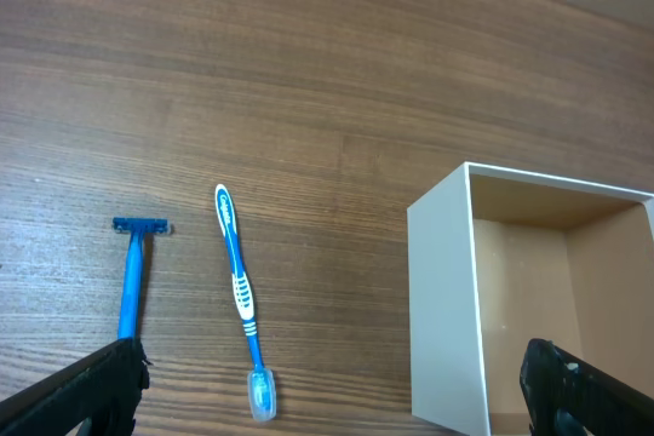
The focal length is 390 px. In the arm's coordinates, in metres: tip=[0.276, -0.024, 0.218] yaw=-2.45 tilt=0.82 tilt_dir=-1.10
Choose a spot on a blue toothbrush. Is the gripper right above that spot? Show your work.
Blue toothbrush: pixel (259, 376)
Going straight down, the gripper lands at: (263, 358)
Offset right in the image ≈ -0.002 m
Offset up in the image ≈ -0.012 m
Image right, in the arm's axes = (cos(yaw), sin(yaw)) = (cos(-2.45), sin(-2.45)) = (-0.770, -0.638)
Image up, in the arm's axes = (-sin(yaw), cos(yaw)) = (0.638, -0.770)
Move = offset right × image right + offset up × image up = -0.002 × (-0.770, -0.638) + (-0.012) × (0.638, -0.770) = (-0.006, 0.011) m
Target = tip + move = (0.276, -0.024) + (-0.006, 0.011) = (0.270, -0.013) m
Length of the move = √((-0.006)² + 0.011²) = 0.013 m
Lined up (within 0.02 m)? 0.013 < 0.02, so yes
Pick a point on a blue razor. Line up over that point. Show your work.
Blue razor: pixel (136, 225)
Going straight down, the gripper lands at: (263, 358)
Offset right in the image ≈ -0.105 m
Offset up in the image ≈ 0.095 m
Image right, in the arm's axes = (cos(yaw), sin(yaw)) = (cos(-2.45), sin(-2.45)) = (-0.770, -0.638)
Image up, in the arm's axes = (-sin(yaw), cos(yaw)) = (0.638, -0.770)
Move = offset right × image right + offset up × image up = -0.105 × (-0.770, -0.638) + 0.095 × (0.638, -0.770) = (0.141, -0.006) m
Target = tip + move = (0.276, -0.024) + (0.141, -0.006) = (0.417, -0.030) m
Length of the move = √(0.141² + (-0.006)²) = 0.141 m
Lined up before moving (within 0.02 m)? 0.141 ≥ 0.02, so no
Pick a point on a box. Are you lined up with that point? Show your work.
Box: pixel (543, 264)
Going straight down, the gripper lands at: (263, 358)
Offset right in the image ≈ 0.276 m
Offset up in the image ≈ 0.092 m
Image right, in the arm's axes = (cos(yaw), sin(yaw)) = (cos(-2.45), sin(-2.45)) = (-0.770, -0.638)
Image up, in the arm's axes = (-sin(yaw), cos(yaw)) = (0.638, -0.770)
Move = offset right × image right + offset up × image up = 0.276 × (-0.770, -0.638) + 0.092 × (0.638, -0.770) = (-0.154, -0.247) m
Target = tip + move = (0.276, -0.024) + (-0.154, -0.247) = (0.122, -0.271) m
Length of the move = √((-0.154)² + (-0.247)²) = 0.291 m
Lined up (within 0.02 m)? 0.291 ≥ 0.02, so no
